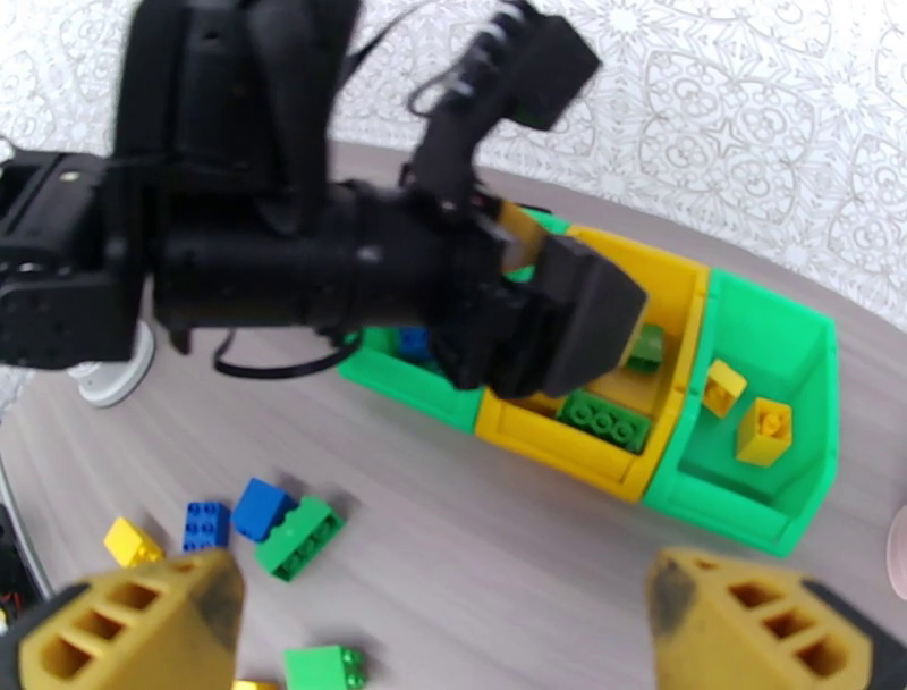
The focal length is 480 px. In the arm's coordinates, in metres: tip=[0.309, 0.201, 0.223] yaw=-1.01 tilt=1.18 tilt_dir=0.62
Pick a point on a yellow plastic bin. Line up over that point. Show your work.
Yellow plastic bin: pixel (524, 427)
Going straight down, the gripper lands at: (498, 645)
Error right in the picture ≈ 0.024 m
Error up in the picture ≈ 0.134 m
Picture right, in the arm's axes = (cos(yaw), sin(yaw)) = (cos(-1.01), sin(-1.01)) = (0.532, -0.847)
Picture up, in the arm's axes = (-sin(yaw), cos(yaw)) = (0.847, 0.532)
Move = error right · picture right + error up · picture up = 0.024 · (0.532, -0.847) + 0.134 · (0.847, 0.532) = (0.126, 0.051) m
Target = tip + move = (0.309, 0.201) + (0.126, 0.051) = (0.435, 0.252) m
Length of the move = √(0.126² + 0.051²) = 0.136 m
Lined up before moving (within 0.02 m)? 0.136 ≥ 0.02, so no
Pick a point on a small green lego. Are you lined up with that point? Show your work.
Small green lego: pixel (646, 355)
Going straight down, the gripper lands at: (498, 645)
Error right in the picture ≈ 0.131 m
Error up in the picture ≈ 0.205 m
Picture right, in the arm's axes = (cos(yaw), sin(yaw)) = (cos(-1.01), sin(-1.01)) = (0.532, -0.847)
Picture up, in the arm's axes = (-sin(yaw), cos(yaw)) = (0.847, 0.532)
Move = error right · picture right + error up · picture up = 0.131 · (0.532, -0.847) + 0.205 · (0.847, 0.532) = (0.243, -0.002) m
Target = tip + move = (0.309, 0.201) + (0.243, -0.002) = (0.552, 0.199) m
Length of the move = √(0.243² + (-0.002)²) = 0.243 m
Lined up (within 0.02 m)? 0.243 ≥ 0.02, so no
